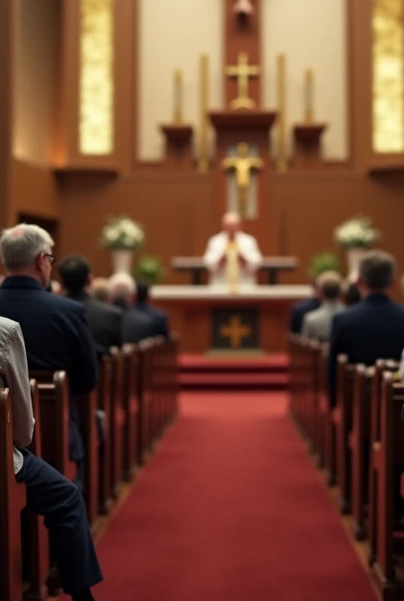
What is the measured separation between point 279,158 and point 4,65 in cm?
396

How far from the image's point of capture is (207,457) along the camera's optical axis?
564 centimetres

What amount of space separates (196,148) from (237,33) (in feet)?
5.74

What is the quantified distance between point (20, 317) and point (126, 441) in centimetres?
211

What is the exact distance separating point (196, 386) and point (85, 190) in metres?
4.21

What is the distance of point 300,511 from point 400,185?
326 inches

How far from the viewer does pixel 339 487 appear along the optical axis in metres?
4.69

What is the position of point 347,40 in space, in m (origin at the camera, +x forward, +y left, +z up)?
(12.01, -2.04, 3.66)

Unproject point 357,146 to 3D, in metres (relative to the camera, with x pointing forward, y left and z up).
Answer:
(11.89, -2.16, 2.14)

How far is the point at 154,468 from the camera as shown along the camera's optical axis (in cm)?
541

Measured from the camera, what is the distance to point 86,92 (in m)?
12.0

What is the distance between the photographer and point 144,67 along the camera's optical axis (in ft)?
40.0

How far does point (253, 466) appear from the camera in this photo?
17.6 feet

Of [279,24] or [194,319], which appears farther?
[279,24]

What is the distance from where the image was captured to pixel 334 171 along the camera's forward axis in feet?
39.2

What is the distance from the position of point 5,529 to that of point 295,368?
4650mm

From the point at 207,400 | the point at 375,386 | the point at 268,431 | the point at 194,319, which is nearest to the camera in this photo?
the point at 375,386

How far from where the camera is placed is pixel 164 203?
11.9 meters

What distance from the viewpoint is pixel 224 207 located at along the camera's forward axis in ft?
39.0

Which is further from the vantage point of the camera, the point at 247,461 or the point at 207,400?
the point at 207,400

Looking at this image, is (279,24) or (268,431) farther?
(279,24)

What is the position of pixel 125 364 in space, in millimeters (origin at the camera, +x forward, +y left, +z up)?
(4949, 441, -371)

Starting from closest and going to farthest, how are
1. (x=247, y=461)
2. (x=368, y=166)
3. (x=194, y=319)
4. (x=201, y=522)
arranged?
(x=201, y=522), (x=247, y=461), (x=194, y=319), (x=368, y=166)
